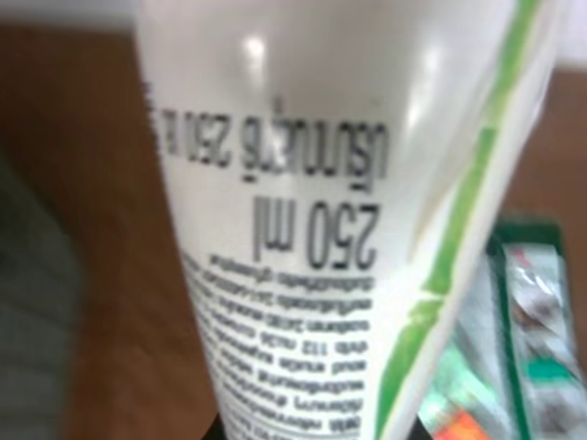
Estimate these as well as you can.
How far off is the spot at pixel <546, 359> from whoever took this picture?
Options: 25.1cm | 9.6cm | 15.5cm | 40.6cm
40.6cm
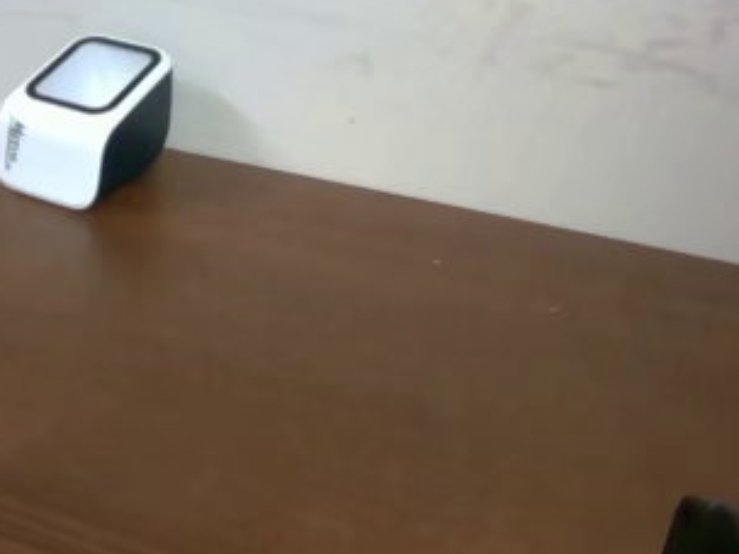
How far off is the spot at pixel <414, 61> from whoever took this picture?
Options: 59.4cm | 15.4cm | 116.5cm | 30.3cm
59.4cm
